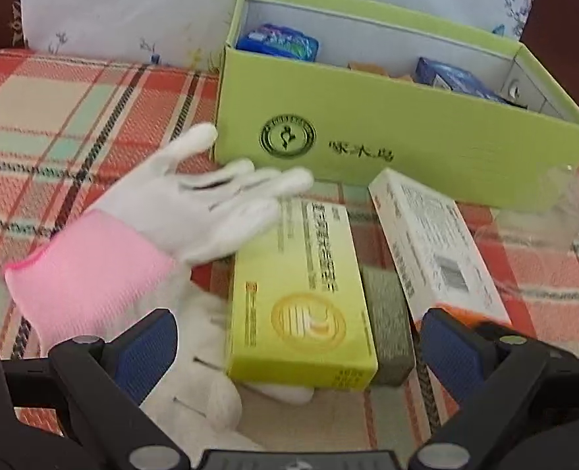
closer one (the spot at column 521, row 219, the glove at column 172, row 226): The glove at column 172, row 226
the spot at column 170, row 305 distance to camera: 227mm
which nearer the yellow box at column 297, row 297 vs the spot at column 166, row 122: The yellow box at column 297, row 297
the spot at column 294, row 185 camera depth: 276mm
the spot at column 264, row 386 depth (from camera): 219mm
